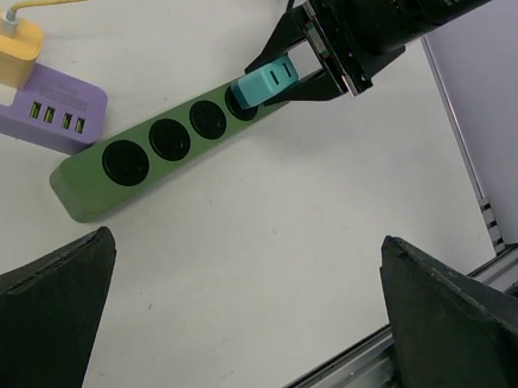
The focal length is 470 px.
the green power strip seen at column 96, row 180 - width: 4.5 centimetres
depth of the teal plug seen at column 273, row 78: 38.8 centimetres
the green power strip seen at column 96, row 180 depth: 34.1 centimetres
